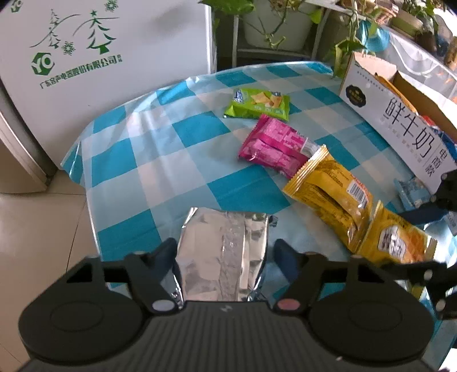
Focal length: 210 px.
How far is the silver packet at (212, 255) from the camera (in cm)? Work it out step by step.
Real size ≈ 5.6 cm
Edge pixels: (177, 252), (264, 260)
Size in the image = √((264 − 177)² + (260 − 252)²) = 87 px
Depth = focal length × real size / size in the image = 210 × 5.6 / 87 = 13.5 cm
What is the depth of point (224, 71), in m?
0.35
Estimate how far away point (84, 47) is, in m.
0.24
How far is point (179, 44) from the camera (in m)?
0.28
